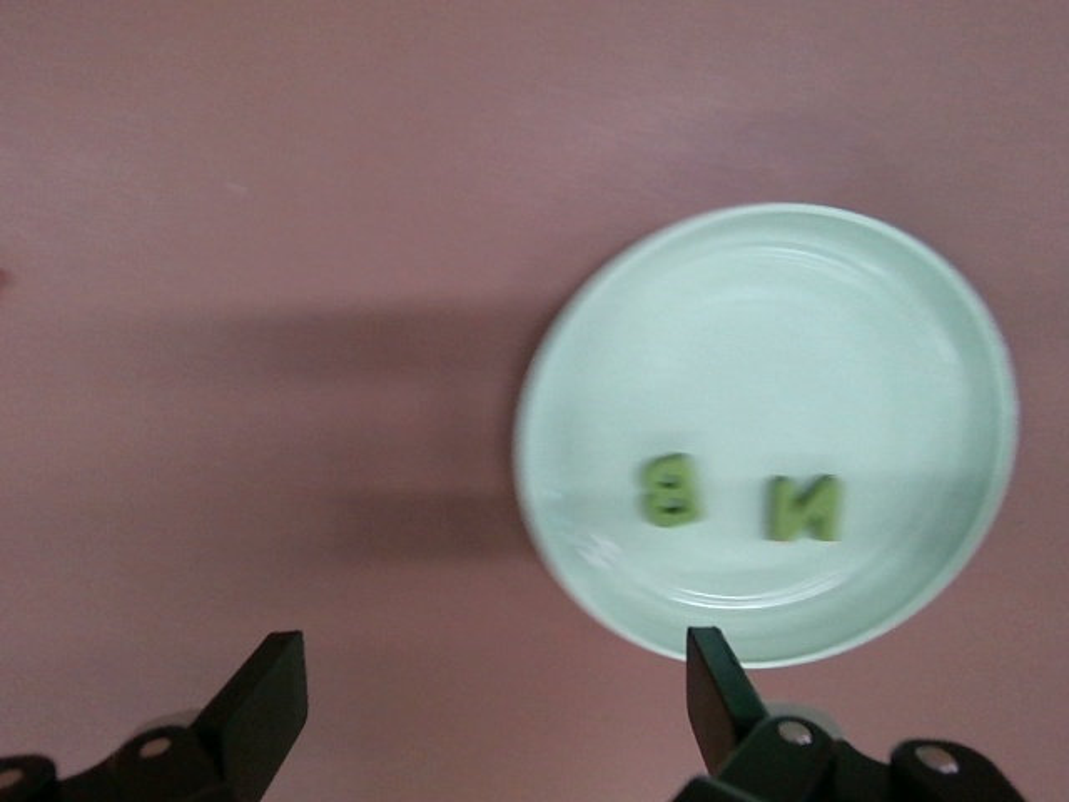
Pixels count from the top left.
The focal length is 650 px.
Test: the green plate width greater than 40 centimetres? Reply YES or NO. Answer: NO
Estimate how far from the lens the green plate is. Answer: 26.9 centimetres
